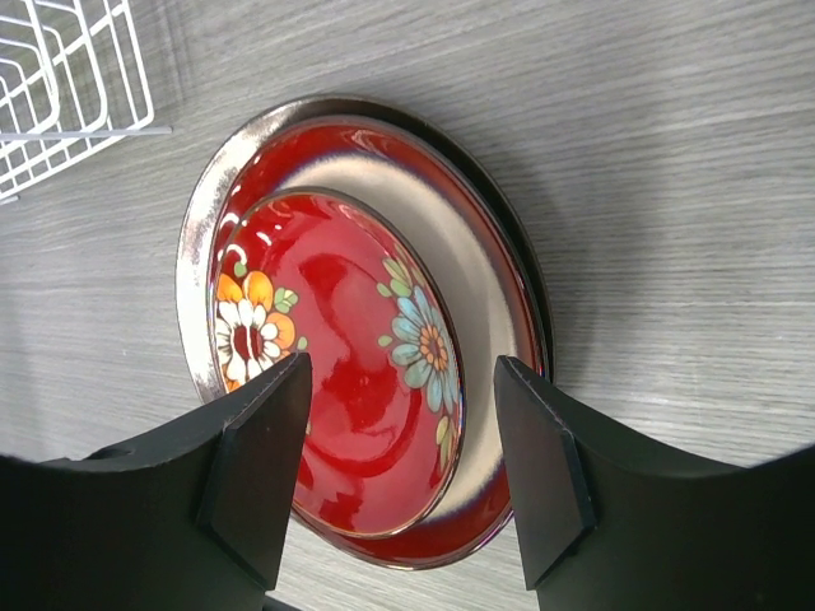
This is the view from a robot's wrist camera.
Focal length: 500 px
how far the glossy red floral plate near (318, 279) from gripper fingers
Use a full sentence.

The straight-line distance between the gripper tips and the glossy red floral plate near (318, 279) is 3.6 inches.

